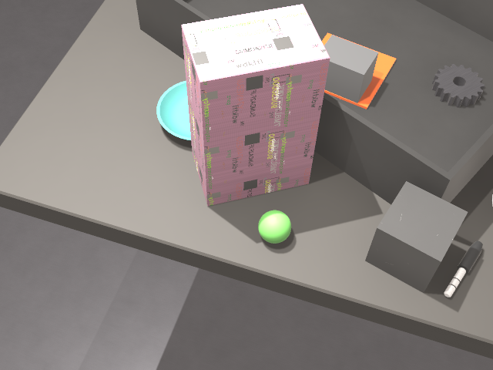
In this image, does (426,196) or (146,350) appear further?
(146,350)

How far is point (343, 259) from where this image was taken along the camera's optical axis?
542 mm

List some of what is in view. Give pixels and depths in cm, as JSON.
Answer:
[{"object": "plug", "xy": [464, 267], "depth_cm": 52.9}, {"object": "box", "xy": [254, 100], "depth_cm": 47.2}]

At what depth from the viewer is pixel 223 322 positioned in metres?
1.48

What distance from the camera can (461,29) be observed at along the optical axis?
0.71m

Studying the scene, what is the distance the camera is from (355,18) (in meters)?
0.72

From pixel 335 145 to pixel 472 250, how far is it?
5.91 inches

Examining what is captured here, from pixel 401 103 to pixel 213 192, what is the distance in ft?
0.74

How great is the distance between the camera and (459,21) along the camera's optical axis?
2.342ft

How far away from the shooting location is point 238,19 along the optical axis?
479 millimetres

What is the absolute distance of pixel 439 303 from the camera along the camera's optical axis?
520 millimetres

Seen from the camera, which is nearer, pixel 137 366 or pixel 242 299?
pixel 137 366

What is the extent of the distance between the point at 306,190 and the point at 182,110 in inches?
5.96

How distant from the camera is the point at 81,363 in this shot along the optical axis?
1.41 meters

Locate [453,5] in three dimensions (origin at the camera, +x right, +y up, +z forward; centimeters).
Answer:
(23.2, 20.2, 70.6)

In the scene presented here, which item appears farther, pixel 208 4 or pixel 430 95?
pixel 208 4

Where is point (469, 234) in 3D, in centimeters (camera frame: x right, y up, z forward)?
(19.8, -4.4, 55.9)

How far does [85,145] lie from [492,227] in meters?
0.39
